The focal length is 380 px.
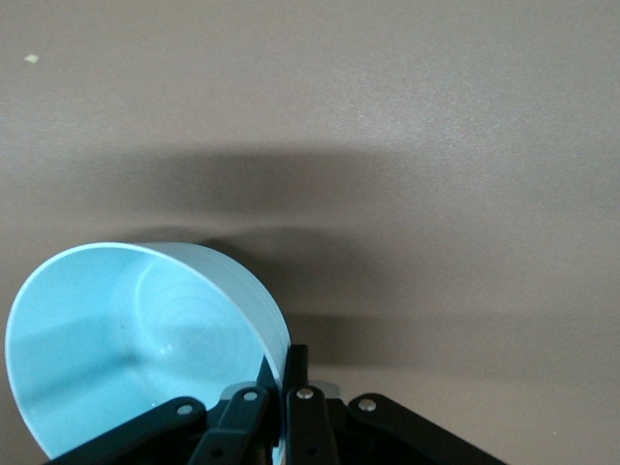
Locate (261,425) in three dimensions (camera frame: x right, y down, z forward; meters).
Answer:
(-0.015, 0.055, 0.106)

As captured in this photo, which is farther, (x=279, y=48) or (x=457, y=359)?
(x=457, y=359)

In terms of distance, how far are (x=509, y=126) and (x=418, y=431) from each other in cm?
13.3

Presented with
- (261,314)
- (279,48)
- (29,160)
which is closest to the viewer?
(261,314)

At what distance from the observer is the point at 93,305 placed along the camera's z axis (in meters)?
0.180

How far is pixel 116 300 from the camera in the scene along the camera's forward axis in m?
0.189

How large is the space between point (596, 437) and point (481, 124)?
0.549 feet

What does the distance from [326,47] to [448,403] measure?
0.183 metres

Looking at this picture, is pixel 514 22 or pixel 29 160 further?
pixel 29 160

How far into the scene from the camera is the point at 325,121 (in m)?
0.171

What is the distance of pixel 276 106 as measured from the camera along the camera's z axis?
0.563 feet

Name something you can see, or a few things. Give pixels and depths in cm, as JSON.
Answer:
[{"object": "blue bowl", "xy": [137, 339], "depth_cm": 19.9}]

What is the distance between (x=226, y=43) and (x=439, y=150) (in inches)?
4.24

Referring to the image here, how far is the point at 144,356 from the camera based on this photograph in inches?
7.86

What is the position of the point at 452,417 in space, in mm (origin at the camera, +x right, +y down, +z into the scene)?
(73, 95, 193)

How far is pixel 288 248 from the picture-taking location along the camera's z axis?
0.606ft

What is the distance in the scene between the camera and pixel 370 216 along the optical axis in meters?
0.177

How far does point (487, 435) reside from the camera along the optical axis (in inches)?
7.62
